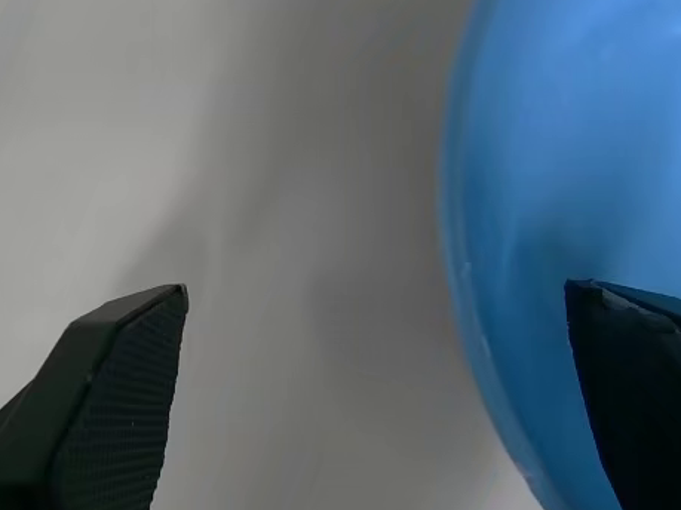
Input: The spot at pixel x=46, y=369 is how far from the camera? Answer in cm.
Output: Approx. 6.8 cm.
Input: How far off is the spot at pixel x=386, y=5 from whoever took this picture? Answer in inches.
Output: Approx. 5.4 in.
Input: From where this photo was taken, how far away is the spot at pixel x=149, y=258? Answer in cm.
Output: Approx. 12.6 cm.
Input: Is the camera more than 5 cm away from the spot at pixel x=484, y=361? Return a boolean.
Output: True
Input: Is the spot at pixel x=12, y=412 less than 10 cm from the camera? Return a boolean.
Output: True
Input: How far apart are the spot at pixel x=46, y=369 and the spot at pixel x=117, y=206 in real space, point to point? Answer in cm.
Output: Approx. 6.6 cm.
